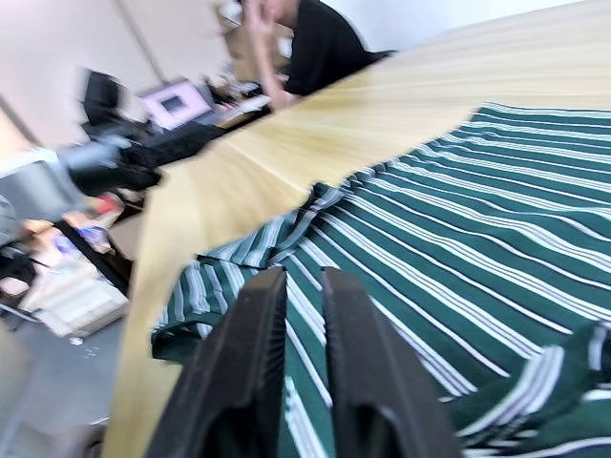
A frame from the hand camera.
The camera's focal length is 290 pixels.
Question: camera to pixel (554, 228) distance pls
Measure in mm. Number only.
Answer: 173

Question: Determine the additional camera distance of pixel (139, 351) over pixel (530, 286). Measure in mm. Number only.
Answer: 90

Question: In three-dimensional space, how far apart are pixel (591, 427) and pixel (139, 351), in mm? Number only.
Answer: 285

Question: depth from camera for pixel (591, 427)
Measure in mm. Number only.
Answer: 102

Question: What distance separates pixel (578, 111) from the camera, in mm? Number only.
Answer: 261

